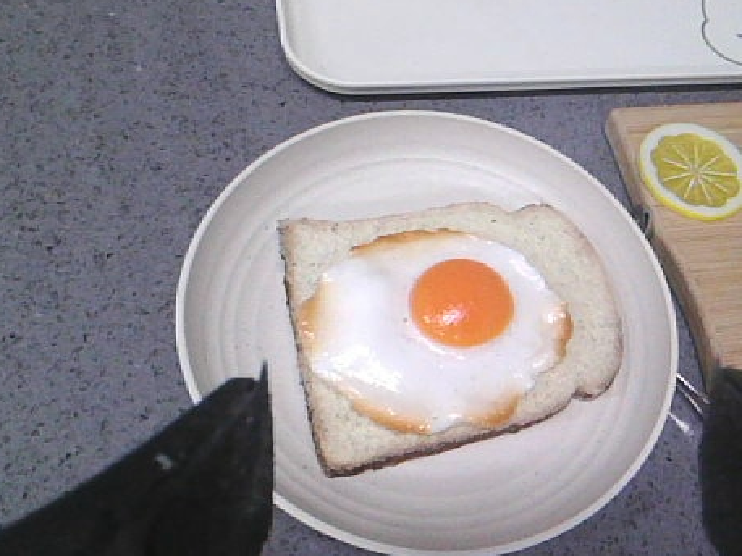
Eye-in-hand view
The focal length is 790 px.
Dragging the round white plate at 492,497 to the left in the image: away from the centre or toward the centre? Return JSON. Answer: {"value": "toward the centre"}
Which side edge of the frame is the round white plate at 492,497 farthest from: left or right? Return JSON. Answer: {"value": "left"}
